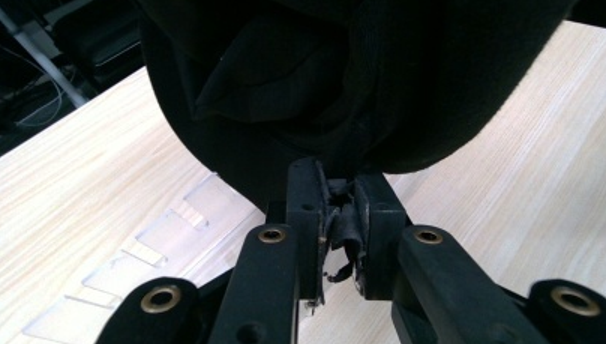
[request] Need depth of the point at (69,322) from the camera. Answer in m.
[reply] Approximately 0.257 m.
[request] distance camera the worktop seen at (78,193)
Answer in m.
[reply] Approximately 0.342 m.
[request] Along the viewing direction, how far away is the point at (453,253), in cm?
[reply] Approximately 6.7 cm.
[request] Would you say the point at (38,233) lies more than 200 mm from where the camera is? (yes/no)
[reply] Yes.
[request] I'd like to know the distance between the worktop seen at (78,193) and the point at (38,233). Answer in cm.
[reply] Approximately 5.1 cm.
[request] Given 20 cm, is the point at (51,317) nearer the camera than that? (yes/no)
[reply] No.
